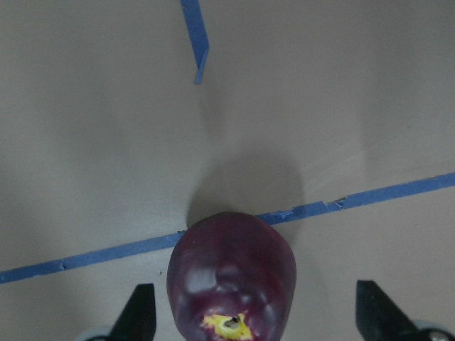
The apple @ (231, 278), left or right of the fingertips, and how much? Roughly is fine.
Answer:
1 centimeter to the left.
